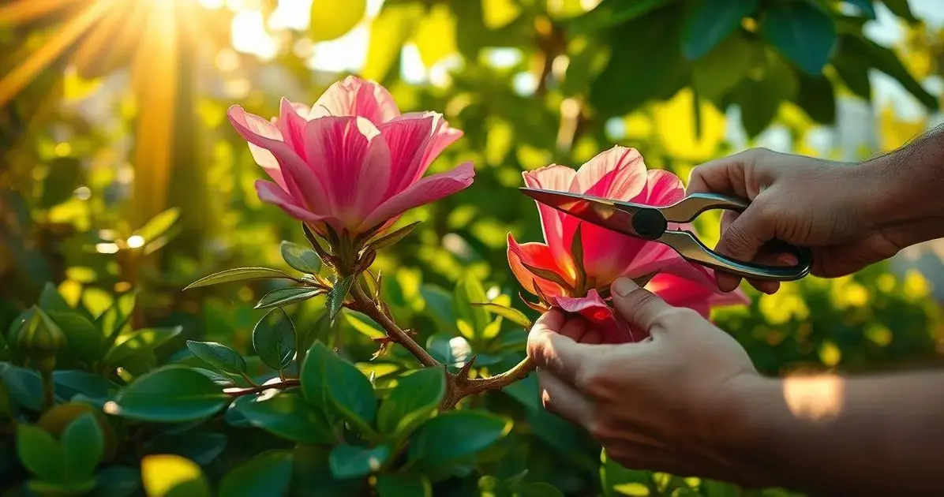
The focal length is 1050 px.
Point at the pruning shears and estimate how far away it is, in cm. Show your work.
Location: (668, 236)
Edge pixels: (523, 188), (812, 264)
Apparent size = sqrt((812 - 523)^2 + (264 - 188)^2) = 299 px
Physical size ≈ 19.0 cm
Distance from the camera = focal length * physical size / apparent size = 1050 * 19.0 / 299 = 66.7 cm
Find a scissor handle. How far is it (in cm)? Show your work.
Location: (723, 261)
Edge pixels: (661, 211), (806, 274)
Apparent size = sqrt((806 - 661)^2 + (274 - 211)^2) = 158 px
Physical size ≈ 10.5 cm
Distance from the camera = focal length * physical size / apparent size = 1050 * 10.5 / 158 = 69.8 cm
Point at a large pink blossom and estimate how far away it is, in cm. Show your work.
Location: (350, 158)
Edge pixels: (251, 150), (472, 169)
Apparent size = sqrt((472 - 251)^2 + (169 - 150)^2) = 222 px
Physical size ≈ 12.7 cm
Distance from the camera = focal length * physical size / apparent size = 1050 * 12.7 / 222 = 60.1 cm
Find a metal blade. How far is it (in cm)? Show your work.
Location: (591, 208)
Edge pixels: (519, 188), (643, 237)
Apparent size = sqrt((643 - 519)^2 + (237 - 188)^2) = 133 px
Physical size ≈ 8.1 cm
Distance from the camera = focal length * physical size / apparent size = 1050 * 8.1 / 133 = 63.9 cm
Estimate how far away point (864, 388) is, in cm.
52.7
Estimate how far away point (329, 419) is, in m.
0.55
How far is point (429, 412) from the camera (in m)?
0.55
